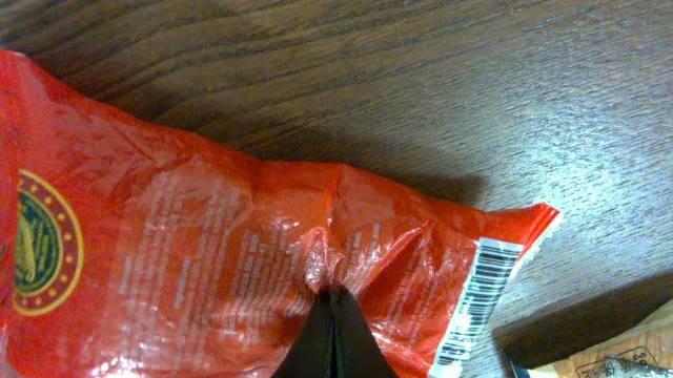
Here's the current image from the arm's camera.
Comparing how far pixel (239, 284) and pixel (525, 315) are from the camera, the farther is pixel (525, 315).
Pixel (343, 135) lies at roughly 4.0 inches from the camera.
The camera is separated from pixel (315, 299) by 3.5 inches.
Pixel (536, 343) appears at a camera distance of 5.7 inches.
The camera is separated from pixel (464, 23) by 3.8 inches.
